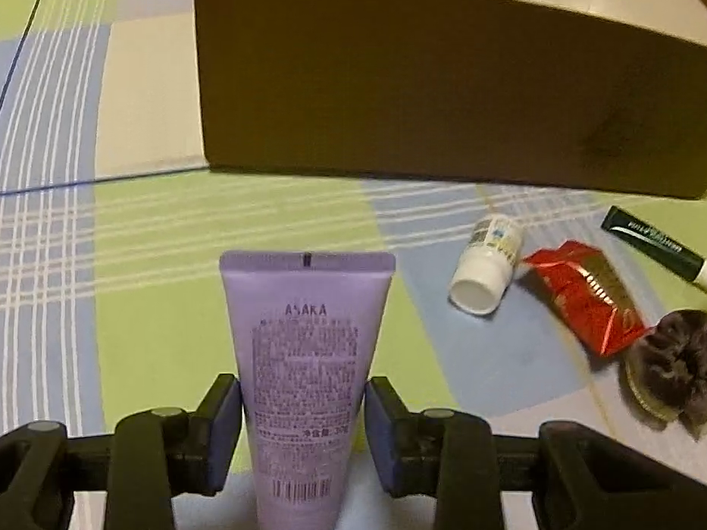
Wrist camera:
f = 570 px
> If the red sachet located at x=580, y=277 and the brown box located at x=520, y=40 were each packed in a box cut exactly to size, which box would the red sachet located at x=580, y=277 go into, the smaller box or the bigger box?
the smaller box
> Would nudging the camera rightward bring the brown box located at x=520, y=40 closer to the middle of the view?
yes
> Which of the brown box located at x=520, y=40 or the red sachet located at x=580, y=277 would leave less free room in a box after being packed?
the brown box
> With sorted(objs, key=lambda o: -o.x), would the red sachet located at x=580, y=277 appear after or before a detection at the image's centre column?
before
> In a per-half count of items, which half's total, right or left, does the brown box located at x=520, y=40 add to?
right
